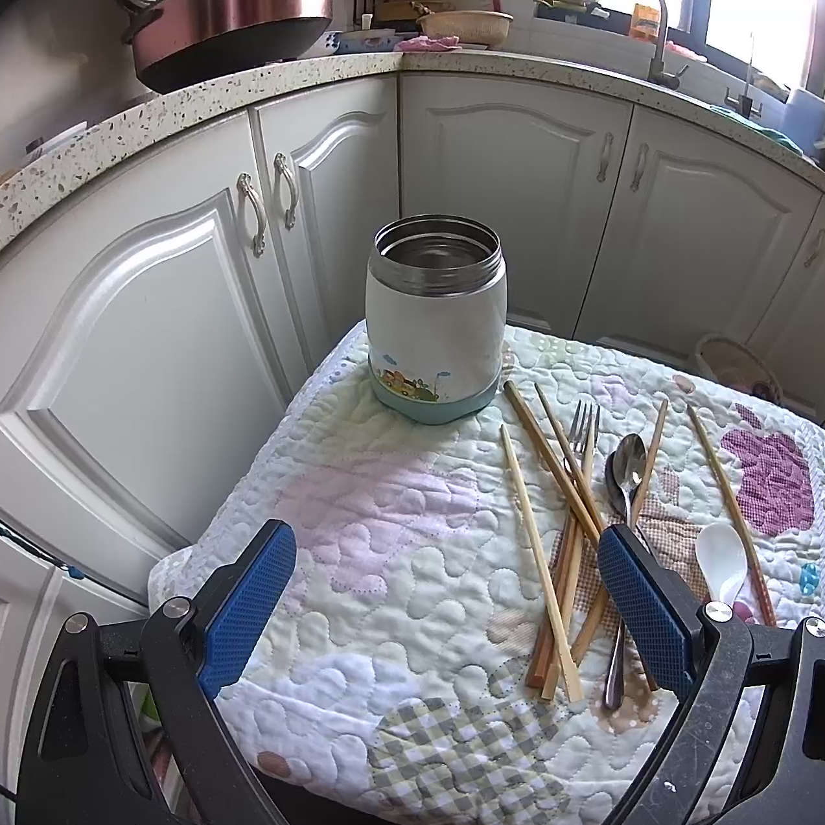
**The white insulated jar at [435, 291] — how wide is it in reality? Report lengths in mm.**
92 millimeters

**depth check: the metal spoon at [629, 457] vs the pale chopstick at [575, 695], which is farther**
The metal spoon

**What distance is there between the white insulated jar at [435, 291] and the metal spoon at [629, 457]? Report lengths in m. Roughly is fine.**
0.18 meters

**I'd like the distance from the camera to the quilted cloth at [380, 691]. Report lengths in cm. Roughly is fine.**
19 centimeters

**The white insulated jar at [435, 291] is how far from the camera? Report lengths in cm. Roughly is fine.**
22 centimeters

